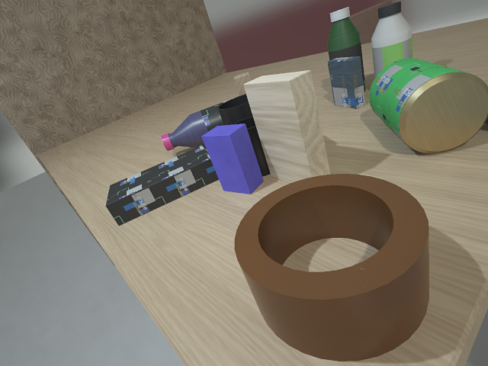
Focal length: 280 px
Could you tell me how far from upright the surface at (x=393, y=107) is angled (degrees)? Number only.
20
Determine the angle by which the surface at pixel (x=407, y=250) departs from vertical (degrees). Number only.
90
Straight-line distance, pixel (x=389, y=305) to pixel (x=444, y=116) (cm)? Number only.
20.3
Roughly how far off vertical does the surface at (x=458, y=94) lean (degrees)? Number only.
0
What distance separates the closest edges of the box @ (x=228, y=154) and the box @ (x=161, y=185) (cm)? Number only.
2.6
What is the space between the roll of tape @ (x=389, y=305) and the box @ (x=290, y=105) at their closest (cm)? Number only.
5.3
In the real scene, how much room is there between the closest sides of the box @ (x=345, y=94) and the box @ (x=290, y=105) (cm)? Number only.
18.5
